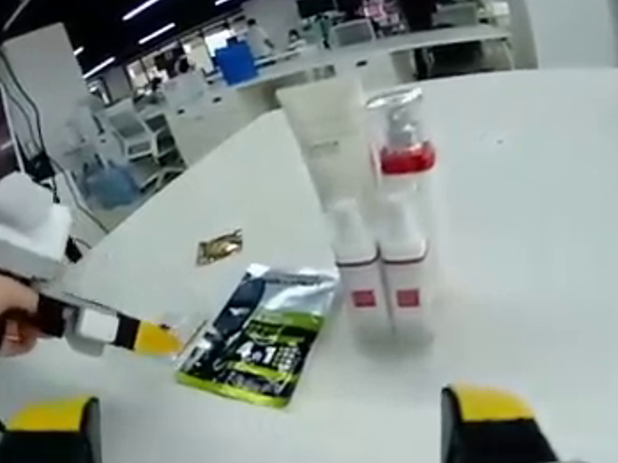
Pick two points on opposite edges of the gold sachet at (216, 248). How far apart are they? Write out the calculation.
Real size ≈ 6.5 cm
Edge pixels: (197, 255), (242, 240)
Size in pixels = √((242 - 197)² + (255 - 240)²) = 47 px
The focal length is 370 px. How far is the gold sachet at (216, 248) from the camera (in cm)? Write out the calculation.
Depth = focal length · real size / size in pixels = 370 · 6.5 / 47 = 51.2 cm
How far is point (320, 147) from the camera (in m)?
0.250
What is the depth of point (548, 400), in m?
0.165
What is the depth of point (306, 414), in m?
0.234
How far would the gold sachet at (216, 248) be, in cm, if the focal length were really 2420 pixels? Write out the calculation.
Depth = focal length · real size / size in pixels = 2420 · 6.5 / 47 = 334.7 cm
